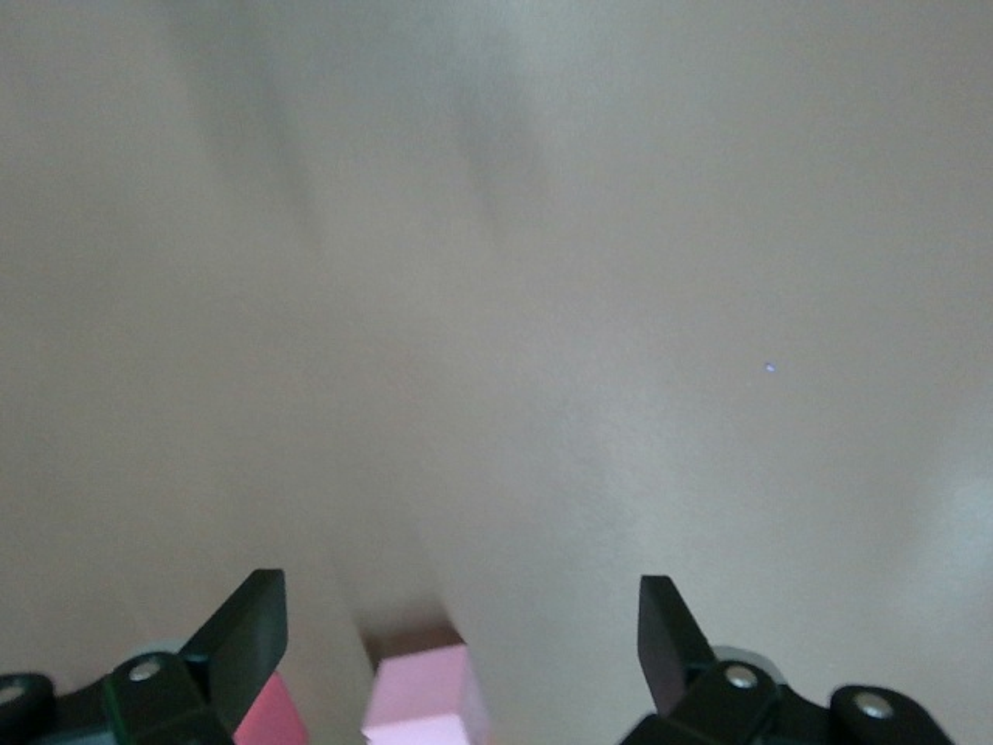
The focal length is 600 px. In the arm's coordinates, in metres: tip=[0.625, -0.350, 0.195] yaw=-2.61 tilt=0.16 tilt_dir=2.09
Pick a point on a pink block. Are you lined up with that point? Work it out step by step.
Pink block: at (418, 694)
Where the gripper would land: (484, 399)
Offset right in the image ≈ -0.046 m
Offset up in the image ≈ -0.182 m
Image right, in the arm's axes = (cos(yaw), sin(yaw)) = (cos(-2.61), sin(-2.61)) = (-0.862, -0.507)
Image up, in the arm's axes = (-sin(yaw), cos(yaw)) = (0.507, -0.862)
Move = offset right · image right + offset up · image up = -0.046 · (-0.862, -0.507) + (-0.182) · (0.507, -0.862) = (-0.053, 0.180) m
Target = tip + move = (0.625, -0.350) + (-0.053, 0.180) = (0.572, -0.170) m
Distance to move = √((-0.053)² + 0.180²) = 0.188 m
Lined up (within 0.02 m)? 0.188 ≥ 0.02, so no
